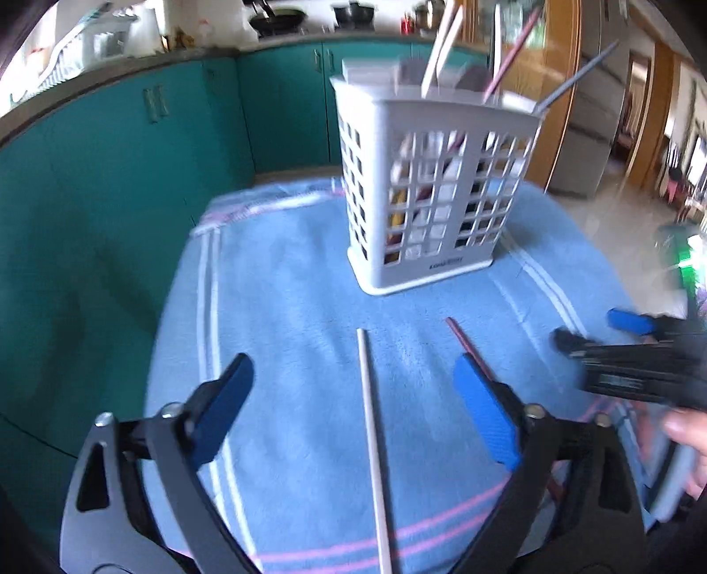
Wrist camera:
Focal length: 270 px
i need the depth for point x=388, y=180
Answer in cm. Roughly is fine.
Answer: 15
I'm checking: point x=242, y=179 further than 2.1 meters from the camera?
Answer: no
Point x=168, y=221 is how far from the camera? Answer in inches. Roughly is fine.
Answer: 24
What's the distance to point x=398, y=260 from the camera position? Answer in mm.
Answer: 208
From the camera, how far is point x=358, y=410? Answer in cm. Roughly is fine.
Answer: 16
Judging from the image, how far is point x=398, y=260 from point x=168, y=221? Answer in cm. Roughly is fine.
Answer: 69
